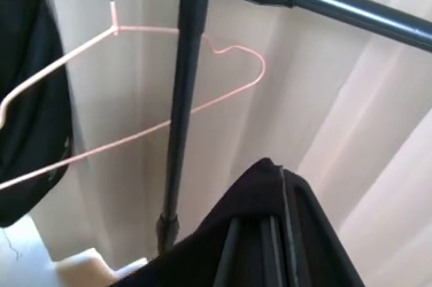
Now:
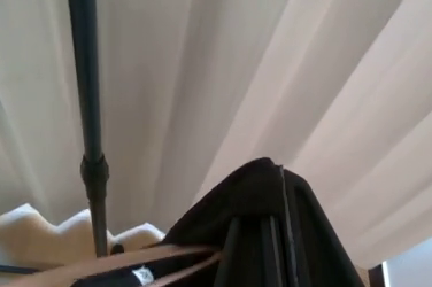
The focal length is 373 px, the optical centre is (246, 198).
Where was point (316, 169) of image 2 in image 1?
[362, 232]
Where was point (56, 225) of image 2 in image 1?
[115, 270]
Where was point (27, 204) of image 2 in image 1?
[92, 249]
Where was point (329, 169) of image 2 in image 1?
[374, 232]
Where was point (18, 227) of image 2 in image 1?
[82, 269]
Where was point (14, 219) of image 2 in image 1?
[79, 262]
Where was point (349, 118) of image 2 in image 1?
[394, 187]
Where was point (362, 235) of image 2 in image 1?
out of view
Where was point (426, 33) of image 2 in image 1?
out of view
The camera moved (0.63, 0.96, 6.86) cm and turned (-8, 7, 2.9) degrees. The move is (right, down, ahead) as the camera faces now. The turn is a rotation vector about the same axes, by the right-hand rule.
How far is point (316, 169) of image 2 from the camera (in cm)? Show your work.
Match in image 1: (362, 232)
Lens distortion: small
Corrected for the turn = (362, 232) rotated by (8, -7, -2.9) degrees = (314, 175)
Shift in y = 175 − 169 = 6 px, too small to triangulate
Estimated depth ≈ 87.3 cm
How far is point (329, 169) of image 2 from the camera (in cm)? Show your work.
Match in image 1: (374, 232)
Lens distortion: small
Corrected for the turn = (374, 232) rotated by (8, -7, -2.9) degrees = (325, 174)
Shift in y = 174 − 169 = 5 px, too small to triangulate
Estimated depth ≈ 87.8 cm
